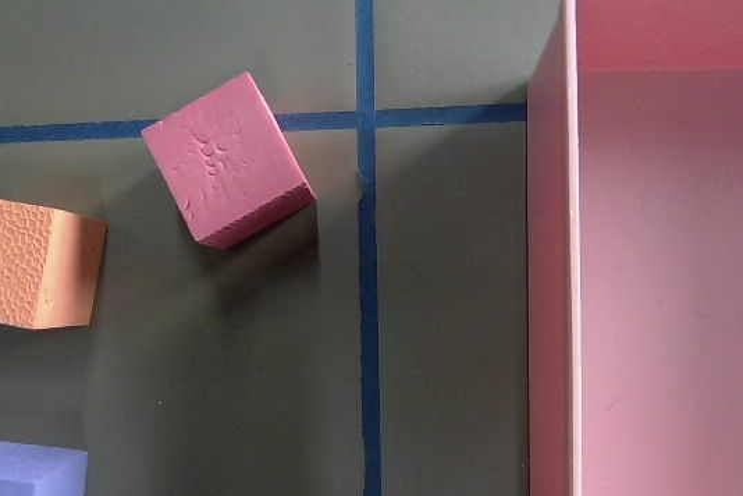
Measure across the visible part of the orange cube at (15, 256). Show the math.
True span: about 5.9 cm
Opposite edges: (3, 322), (26, 203)
Span in pixels = sqrt((26 - 3)^2 + (322 - 203)^2) = 121 px
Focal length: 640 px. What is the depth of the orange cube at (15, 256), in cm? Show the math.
Depth = focal length * true span / span in pixels = 640 * 5.9 / 121 = 31.2 cm
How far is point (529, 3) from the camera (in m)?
0.35
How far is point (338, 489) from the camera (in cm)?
35.4
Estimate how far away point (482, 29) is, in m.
0.35
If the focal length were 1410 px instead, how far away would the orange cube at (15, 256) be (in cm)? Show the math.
Depth = focal length * true span / span in pixels = 1410 * 5.9 / 121 = 68.8 cm
